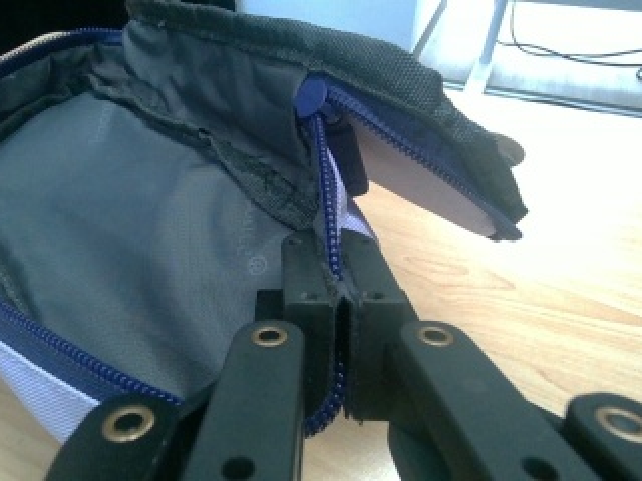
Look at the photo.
**In this image, which is closer: pixel x=518, y=35 or the pouch at x=113, y=231?**
the pouch at x=113, y=231

**What's the camera depth reading for pixel x=530, y=361? In centimeters, please.**
22.5 cm

**Does the camera see pixel x=41, y=173 at a greater distance than pixel x=41, y=347?**
yes

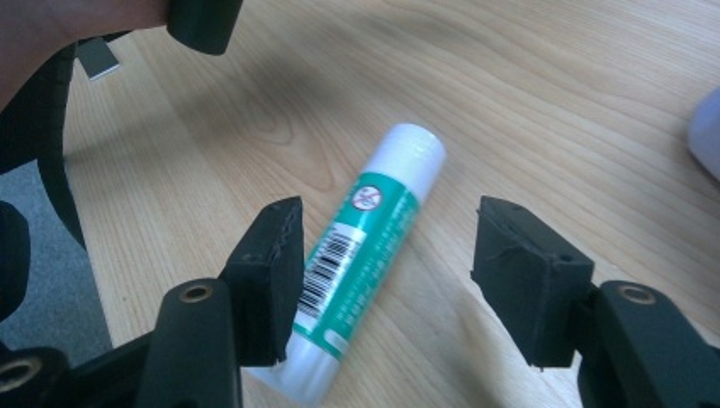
**In this image, which is closer: pixel x=488, y=259 or the green-and-white plastic glue stick at x=365, y=255?**
pixel x=488, y=259

**What's the camera depth reading for pixel x=425, y=164? In centimeters, please.**
13.0 cm

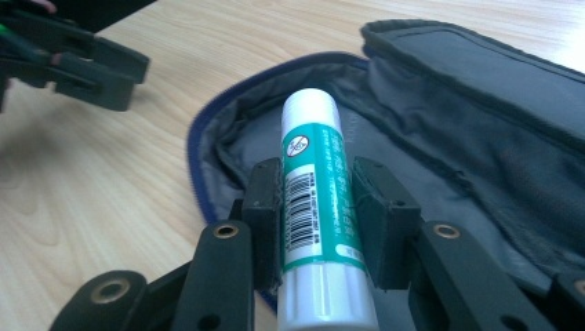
**In this image, which is closer: pixel x=308, y=317 or pixel x=529, y=120?**
pixel x=308, y=317

**What's the camera depth reading for the glue stick at x=316, y=192? In centimeters, please.**
8.3 cm

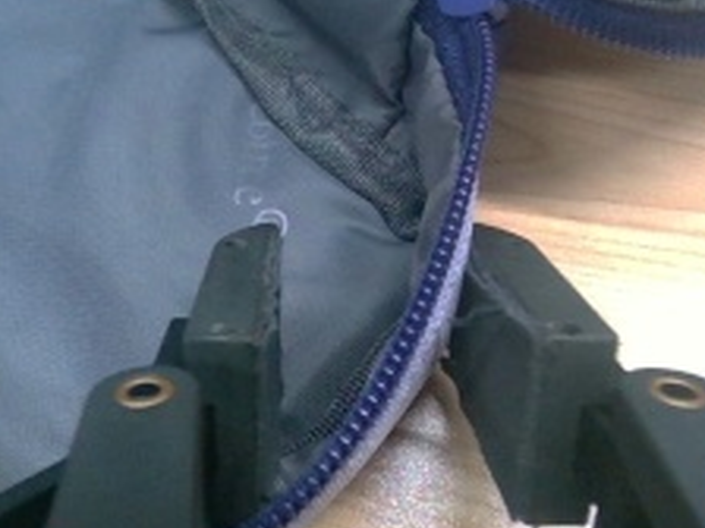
**In this image, which is closer: pixel x=492, y=517 or pixel x=568, y=312?**
pixel x=568, y=312

**What's the camera depth reading for pixel x=303, y=372? In centimeters, please.**
9.6 cm

